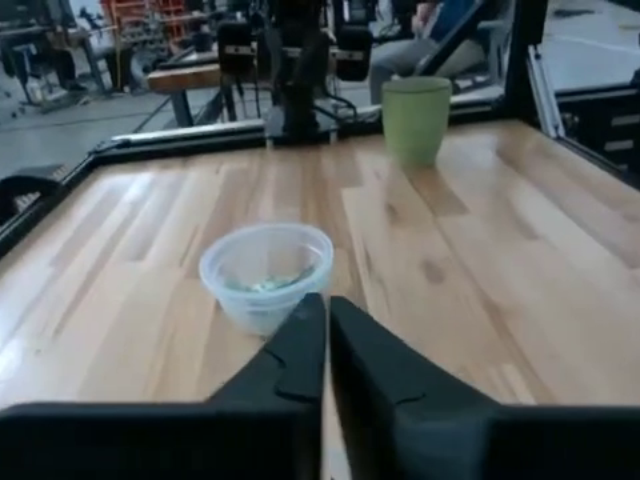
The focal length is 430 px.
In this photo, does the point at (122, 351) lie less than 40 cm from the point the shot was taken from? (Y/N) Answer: Y
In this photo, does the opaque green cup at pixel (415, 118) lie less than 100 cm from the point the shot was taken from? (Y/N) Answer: Y
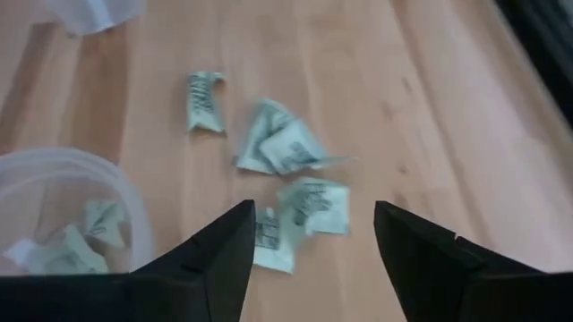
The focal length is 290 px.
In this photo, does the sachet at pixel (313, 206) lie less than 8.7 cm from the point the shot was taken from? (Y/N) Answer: N
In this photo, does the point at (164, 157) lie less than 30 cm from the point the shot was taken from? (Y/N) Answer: Y
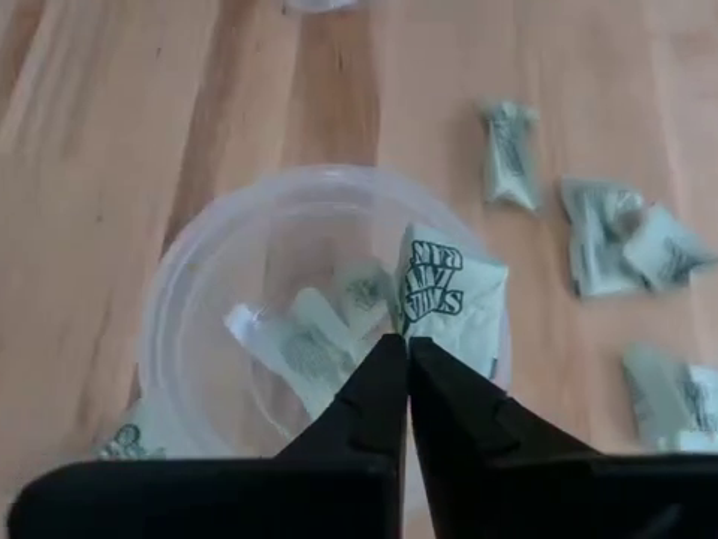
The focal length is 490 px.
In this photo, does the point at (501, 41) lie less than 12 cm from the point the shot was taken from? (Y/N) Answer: N
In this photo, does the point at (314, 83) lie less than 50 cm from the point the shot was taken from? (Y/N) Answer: Y
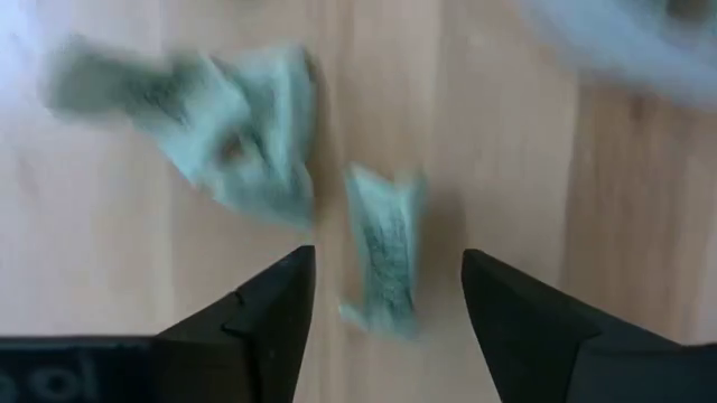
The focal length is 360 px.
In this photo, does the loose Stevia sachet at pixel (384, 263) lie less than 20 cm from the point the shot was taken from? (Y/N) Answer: Y
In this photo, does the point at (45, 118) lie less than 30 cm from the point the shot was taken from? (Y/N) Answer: Y
